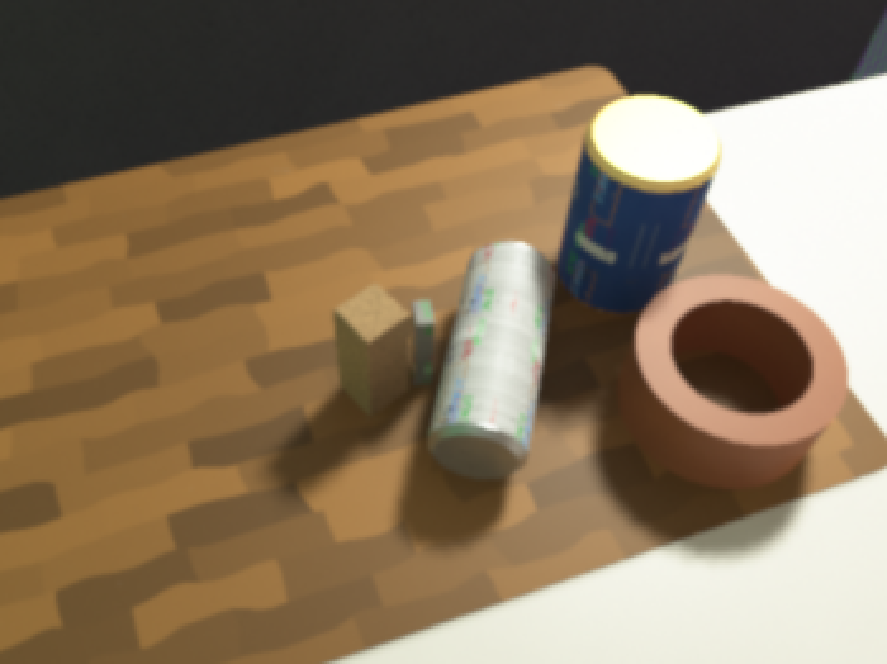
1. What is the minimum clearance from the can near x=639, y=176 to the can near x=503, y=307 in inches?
About 0.7 inches
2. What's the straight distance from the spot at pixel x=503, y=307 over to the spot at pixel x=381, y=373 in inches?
About 3.0 inches
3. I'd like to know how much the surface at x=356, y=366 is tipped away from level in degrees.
About 90°
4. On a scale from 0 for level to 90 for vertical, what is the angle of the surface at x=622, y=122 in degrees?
About 0°
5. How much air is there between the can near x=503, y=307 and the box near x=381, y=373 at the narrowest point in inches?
About 0.8 inches
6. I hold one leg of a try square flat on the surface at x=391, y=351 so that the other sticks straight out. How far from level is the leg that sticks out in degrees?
About 0°
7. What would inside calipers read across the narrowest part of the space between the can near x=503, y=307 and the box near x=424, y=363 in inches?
About 0.3 inches
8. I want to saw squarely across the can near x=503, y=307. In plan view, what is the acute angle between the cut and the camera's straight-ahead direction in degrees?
About 80°
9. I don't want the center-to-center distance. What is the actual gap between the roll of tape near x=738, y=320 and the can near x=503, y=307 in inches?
About 1.8 inches
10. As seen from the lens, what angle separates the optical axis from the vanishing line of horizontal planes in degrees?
About 53°
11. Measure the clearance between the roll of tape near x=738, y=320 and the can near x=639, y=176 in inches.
About 0.6 inches
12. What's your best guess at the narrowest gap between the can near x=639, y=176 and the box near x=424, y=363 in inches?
About 4.1 inches
